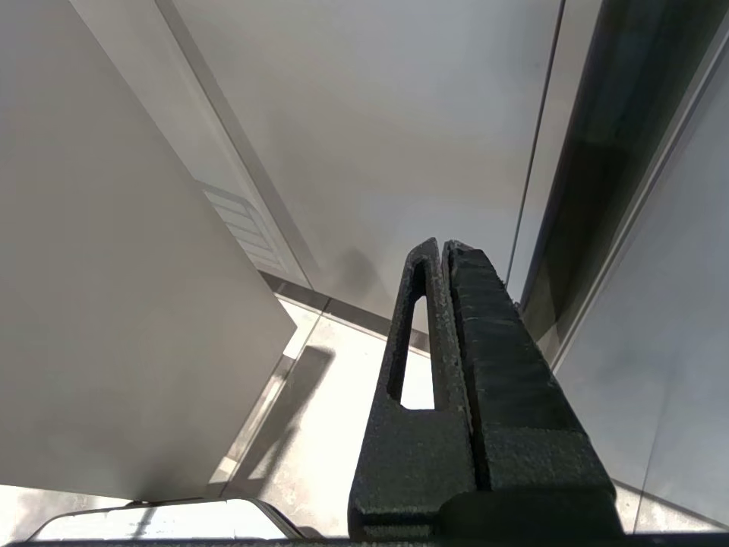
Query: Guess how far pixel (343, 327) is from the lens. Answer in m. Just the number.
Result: 0.855
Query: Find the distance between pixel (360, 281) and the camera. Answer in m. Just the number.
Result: 0.698
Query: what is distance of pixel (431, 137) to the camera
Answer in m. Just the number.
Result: 0.397
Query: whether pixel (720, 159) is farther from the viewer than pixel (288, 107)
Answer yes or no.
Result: no
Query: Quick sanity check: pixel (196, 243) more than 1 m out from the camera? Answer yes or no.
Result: no
